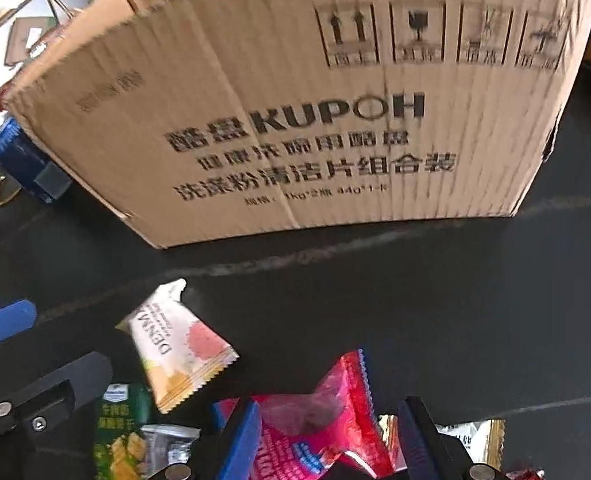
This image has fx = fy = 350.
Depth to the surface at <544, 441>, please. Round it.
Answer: 0.12 m
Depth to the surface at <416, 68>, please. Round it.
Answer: 0.11 m
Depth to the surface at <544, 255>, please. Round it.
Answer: 0.16 m
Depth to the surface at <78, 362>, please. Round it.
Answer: 0.10 m
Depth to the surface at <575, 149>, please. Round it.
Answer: 0.20 m
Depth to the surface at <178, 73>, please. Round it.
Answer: 0.11 m
